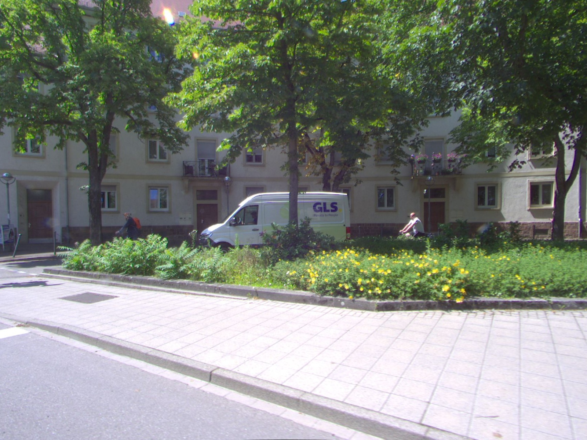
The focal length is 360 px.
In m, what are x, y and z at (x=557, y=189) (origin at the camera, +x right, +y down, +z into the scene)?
(16.08, -1.77, 22.35)

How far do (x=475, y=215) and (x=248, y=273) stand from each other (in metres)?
20.5

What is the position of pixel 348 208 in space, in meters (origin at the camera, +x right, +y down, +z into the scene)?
(2.09, -0.42, 13.84)

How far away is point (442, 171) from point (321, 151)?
8.39 meters

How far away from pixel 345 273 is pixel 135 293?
4.44 m

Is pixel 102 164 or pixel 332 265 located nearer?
pixel 332 265

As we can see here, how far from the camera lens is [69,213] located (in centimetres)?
2073

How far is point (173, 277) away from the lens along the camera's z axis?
807 cm

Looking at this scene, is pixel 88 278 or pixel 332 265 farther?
pixel 88 278

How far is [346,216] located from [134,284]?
8.12 metres

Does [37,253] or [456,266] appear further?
[37,253]

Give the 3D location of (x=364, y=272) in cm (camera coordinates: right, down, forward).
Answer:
(112, 79, 569)

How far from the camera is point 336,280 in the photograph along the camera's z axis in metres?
5.76

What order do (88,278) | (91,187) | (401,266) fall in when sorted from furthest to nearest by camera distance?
(91,187)
(88,278)
(401,266)

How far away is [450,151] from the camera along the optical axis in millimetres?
24081

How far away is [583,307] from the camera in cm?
500

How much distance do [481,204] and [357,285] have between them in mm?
21729

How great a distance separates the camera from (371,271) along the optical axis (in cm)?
567

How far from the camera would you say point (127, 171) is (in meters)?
22.1

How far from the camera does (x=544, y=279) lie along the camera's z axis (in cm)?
540

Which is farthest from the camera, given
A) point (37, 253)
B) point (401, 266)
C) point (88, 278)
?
point (37, 253)

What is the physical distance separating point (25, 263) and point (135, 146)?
35.3ft

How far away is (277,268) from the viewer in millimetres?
6941
